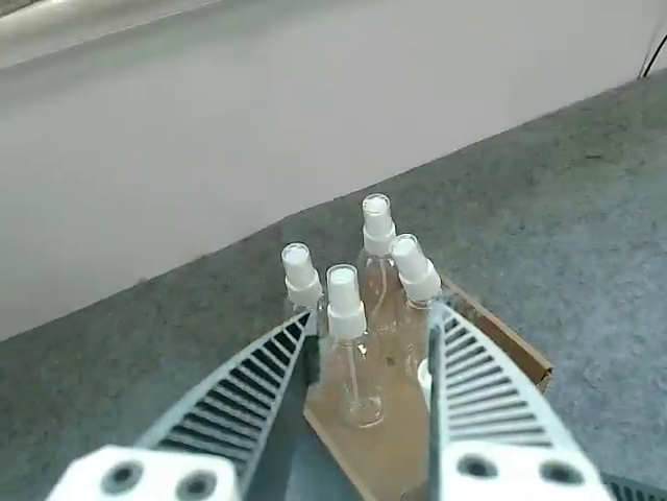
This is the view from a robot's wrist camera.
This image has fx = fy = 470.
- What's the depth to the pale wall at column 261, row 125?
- About 438 millimetres.
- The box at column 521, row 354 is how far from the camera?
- About 333 millimetres.
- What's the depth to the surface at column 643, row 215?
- About 446 millimetres.
